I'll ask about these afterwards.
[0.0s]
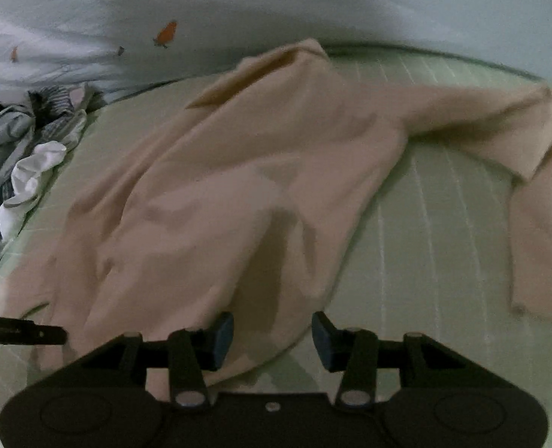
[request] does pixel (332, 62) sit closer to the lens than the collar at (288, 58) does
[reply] No
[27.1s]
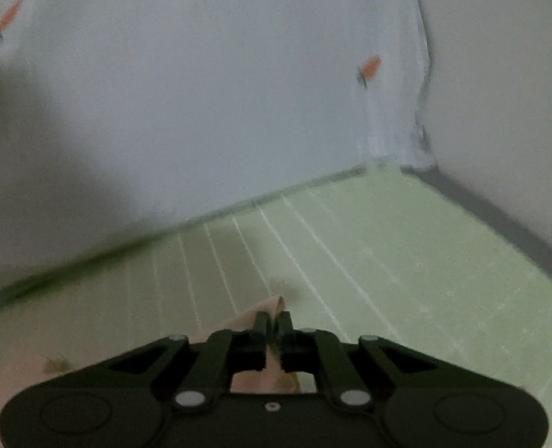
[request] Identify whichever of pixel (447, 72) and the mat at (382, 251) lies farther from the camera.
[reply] Pixel (447, 72)
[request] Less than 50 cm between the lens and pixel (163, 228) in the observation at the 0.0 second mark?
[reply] Yes
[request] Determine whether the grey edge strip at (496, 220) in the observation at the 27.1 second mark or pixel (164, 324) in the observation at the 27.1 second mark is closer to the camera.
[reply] Pixel (164, 324) in the observation at the 27.1 second mark
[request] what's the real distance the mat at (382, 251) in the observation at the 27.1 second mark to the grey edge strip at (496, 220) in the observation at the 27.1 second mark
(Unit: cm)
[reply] ~18.3 cm
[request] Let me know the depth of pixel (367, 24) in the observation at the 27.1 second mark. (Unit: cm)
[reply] ~30.9 cm
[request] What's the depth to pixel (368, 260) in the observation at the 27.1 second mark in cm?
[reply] ~26.8 cm
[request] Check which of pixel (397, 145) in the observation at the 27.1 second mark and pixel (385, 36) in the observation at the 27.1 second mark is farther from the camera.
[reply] Pixel (397, 145) in the observation at the 27.1 second mark
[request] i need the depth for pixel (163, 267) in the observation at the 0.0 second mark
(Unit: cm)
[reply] ~18.1 cm
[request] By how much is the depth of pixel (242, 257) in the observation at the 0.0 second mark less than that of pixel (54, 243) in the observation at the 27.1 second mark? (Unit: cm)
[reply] 11.4 cm
